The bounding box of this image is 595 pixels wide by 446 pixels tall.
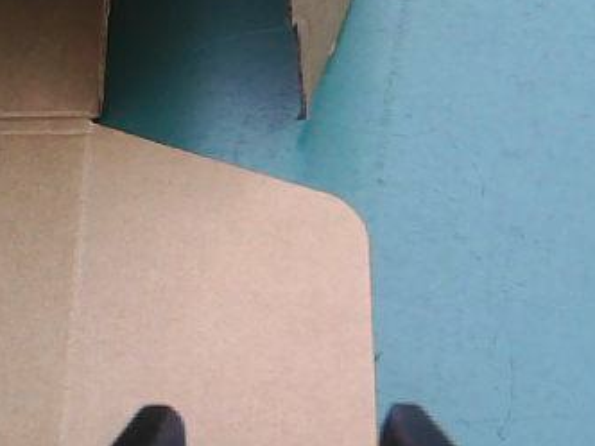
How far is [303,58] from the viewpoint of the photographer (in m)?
0.287

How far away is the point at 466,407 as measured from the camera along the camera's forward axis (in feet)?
0.952

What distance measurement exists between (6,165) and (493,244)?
0.173 meters

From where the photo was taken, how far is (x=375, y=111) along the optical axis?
0.324 metres

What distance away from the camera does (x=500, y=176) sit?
318 millimetres

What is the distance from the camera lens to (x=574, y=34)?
33.7cm

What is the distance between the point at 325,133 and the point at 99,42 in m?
0.091

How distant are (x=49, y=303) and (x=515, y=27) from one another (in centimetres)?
19.7

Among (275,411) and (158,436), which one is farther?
(275,411)

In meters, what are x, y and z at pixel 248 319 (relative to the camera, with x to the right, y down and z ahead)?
(-0.017, 0.033, 0.296)

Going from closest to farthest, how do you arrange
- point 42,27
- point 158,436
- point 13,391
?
point 158,436
point 13,391
point 42,27

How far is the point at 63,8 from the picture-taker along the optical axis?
0.333 meters

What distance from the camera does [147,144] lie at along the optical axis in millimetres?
315

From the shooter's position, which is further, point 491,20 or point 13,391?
point 491,20

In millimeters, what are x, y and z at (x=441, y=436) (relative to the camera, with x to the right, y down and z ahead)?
(17, 26, 107)

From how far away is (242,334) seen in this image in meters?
0.294

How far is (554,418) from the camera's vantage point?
0.951 ft

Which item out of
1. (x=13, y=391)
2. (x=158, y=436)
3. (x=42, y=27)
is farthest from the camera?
(x=42, y=27)

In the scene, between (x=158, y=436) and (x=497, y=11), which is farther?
(x=497, y=11)

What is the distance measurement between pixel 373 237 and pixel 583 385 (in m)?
0.084

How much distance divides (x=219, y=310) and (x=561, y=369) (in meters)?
0.115

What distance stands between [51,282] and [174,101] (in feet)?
0.260

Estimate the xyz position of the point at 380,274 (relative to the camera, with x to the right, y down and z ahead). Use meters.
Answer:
(0.029, 0.018, 0.304)
